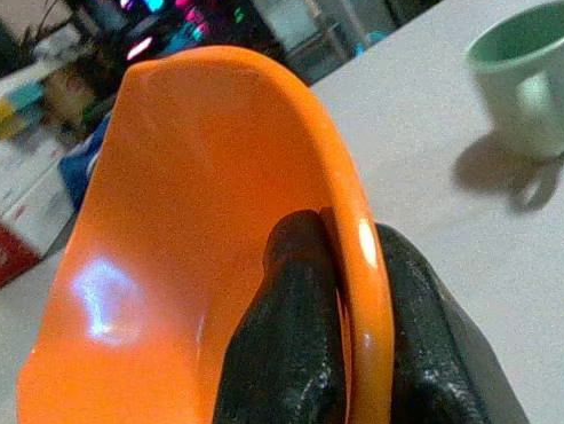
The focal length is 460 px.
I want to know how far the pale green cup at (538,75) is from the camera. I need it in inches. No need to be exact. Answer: 10
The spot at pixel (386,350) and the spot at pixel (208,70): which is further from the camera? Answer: spot at pixel (208,70)
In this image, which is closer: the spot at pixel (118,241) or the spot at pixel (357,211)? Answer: spot at pixel (357,211)
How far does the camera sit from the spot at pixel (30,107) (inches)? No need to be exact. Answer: 42
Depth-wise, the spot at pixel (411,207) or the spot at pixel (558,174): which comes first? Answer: spot at pixel (558,174)
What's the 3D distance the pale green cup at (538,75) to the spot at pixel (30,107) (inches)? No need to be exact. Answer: 43
